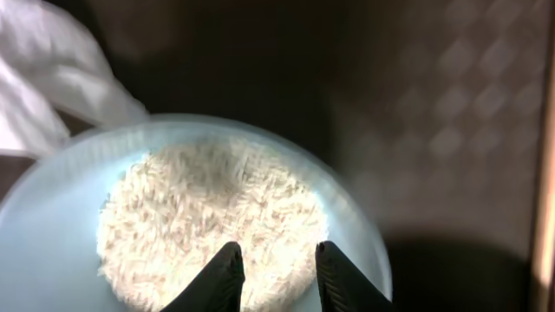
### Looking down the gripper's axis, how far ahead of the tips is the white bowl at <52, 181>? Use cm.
About 1.3 cm

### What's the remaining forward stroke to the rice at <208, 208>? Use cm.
About 2.5 cm

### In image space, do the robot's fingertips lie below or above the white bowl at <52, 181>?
Below

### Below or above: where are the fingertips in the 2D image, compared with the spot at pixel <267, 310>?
Above

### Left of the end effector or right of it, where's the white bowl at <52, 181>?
Left

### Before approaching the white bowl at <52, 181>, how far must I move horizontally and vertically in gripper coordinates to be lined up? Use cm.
7.8 cm to the left, 2.2 cm up

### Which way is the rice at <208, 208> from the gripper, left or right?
Left

